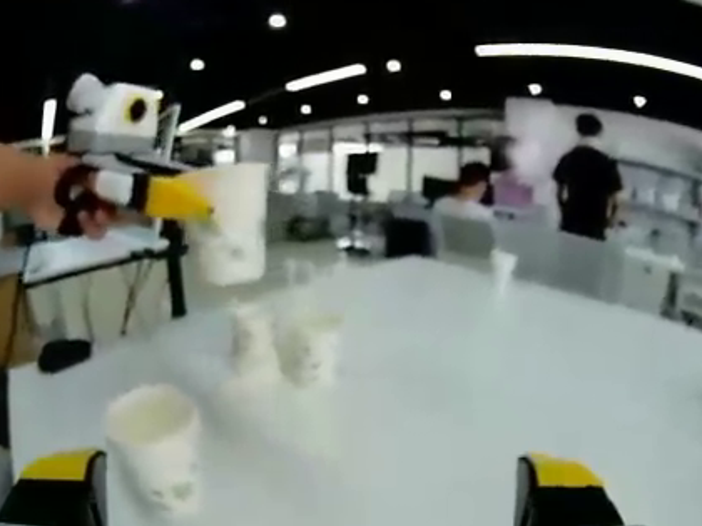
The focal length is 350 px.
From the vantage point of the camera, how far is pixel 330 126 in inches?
225.30

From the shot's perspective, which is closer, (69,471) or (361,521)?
(69,471)

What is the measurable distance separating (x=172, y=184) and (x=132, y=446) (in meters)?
0.176

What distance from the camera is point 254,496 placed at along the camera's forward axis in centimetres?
23.9

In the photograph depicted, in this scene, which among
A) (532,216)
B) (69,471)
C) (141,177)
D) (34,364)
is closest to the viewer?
(69,471)

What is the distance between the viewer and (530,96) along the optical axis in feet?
13.673

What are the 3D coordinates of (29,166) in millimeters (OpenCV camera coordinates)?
(-283, -101, 212)

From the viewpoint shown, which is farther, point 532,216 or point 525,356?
point 532,216

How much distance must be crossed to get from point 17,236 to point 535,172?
7251 millimetres

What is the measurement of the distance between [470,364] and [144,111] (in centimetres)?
51.3

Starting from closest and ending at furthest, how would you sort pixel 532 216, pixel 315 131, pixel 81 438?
pixel 81 438 < pixel 532 216 < pixel 315 131

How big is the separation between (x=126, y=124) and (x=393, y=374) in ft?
1.402

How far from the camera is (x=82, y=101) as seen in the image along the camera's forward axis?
8.42 inches

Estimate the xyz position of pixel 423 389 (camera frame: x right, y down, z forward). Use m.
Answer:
(0.095, 0.158, 0.422)

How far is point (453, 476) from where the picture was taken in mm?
272

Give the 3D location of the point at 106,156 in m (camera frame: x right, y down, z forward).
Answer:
(-0.200, -0.097, 0.236)

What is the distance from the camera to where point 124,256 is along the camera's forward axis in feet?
1.605

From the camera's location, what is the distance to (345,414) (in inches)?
14.41

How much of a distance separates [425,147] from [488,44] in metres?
2.880

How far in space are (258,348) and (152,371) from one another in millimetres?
166

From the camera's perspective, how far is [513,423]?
0.349 metres

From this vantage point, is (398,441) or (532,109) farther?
(532,109)

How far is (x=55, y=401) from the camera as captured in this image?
30.8cm
